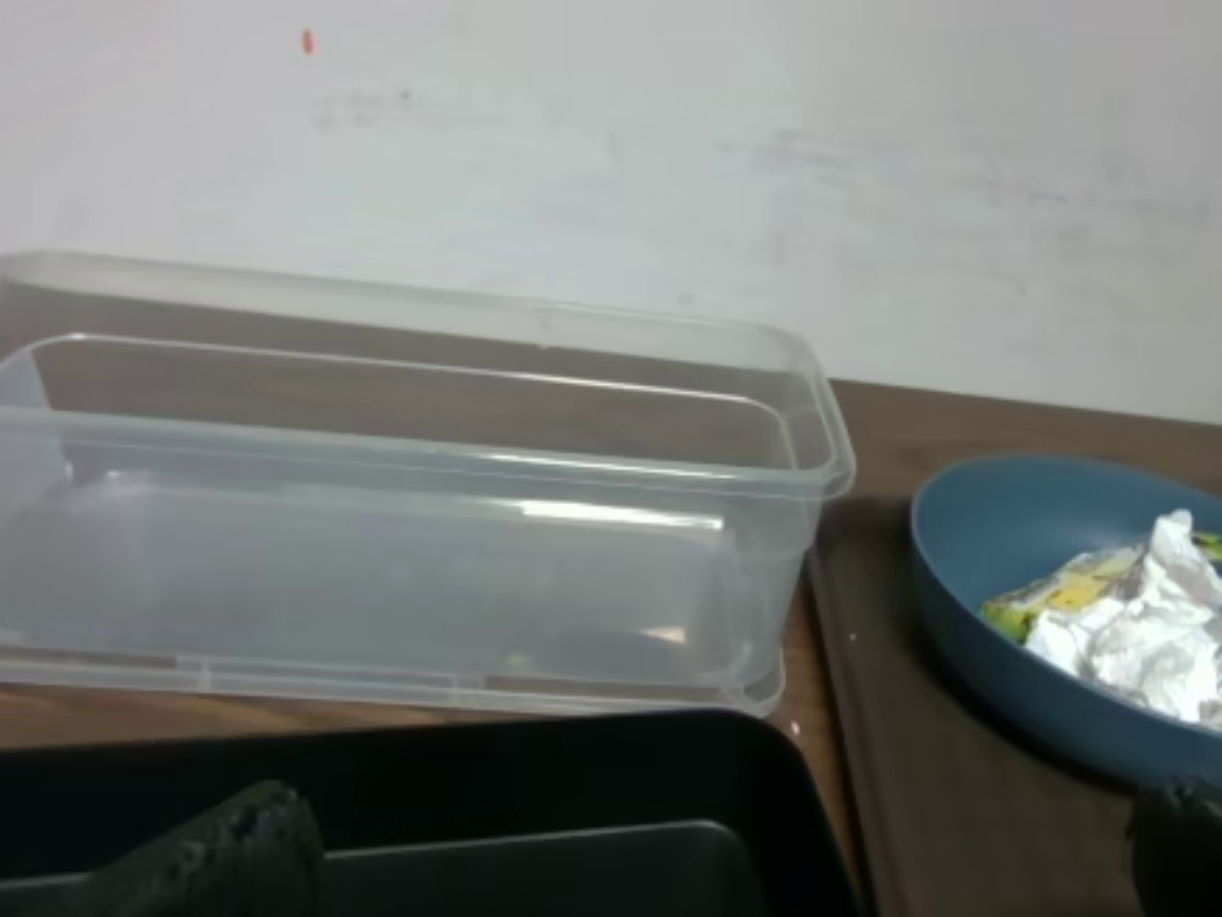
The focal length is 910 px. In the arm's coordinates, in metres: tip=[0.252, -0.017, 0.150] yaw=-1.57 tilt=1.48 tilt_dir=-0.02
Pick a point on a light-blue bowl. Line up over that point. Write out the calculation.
Light-blue bowl: pixel (1013, 513)
Where the gripper would land: below the picture
Offset right in the picture ≈ 0.164 m
Offset up in the picture ≈ 0.308 m
Picture right, in the arm's axes = (cos(yaw), sin(yaw)) = (cos(-1.57), sin(-1.57)) = (0.001, -1.000)
Picture up, in the arm's axes = (-sin(yaw), cos(yaw)) = (1.000, 0.001)
Move = offset right * picture right + offset up * picture up = 0.164 * (0.001, -1.000) + 0.308 * (1.000, 0.001) = (0.308, -0.164) m
New position = tip + move = (0.252, -0.017) + (0.308, -0.164) = (0.560, -0.181) m
Distance to move = sqrt(0.308^2 + (-0.164)^2) = 0.349 m
Lined up before the move (within 0.02 m)? 0.349 >= 0.02, so no
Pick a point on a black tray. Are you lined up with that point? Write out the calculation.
Black tray: pixel (585, 862)
Where the gripper would land: below the picture
Offset right in the picture ≈ -0.014 m
Offset up in the picture ≈ 0.112 m
Picture right, in the arm's axes = (cos(yaw), sin(yaw)) = (cos(-1.57), sin(-1.57)) = (0.001, -1.000)
Picture up, in the arm's axes = (-sin(yaw), cos(yaw)) = (1.000, 0.001)
Move = offset right * picture right + offset up * picture up = -0.014 * (0.001, -1.000) + 0.112 * (1.000, 0.001) = (0.112, 0.014) m
New position = tip + move = (0.252, -0.017) + (0.112, 0.014) = (0.364, -0.003) m
Distance to move = sqrt(0.112^2 + 0.014^2) = 0.113 m
Lined up (within 0.02 m)? 0.113 >= 0.02, so no
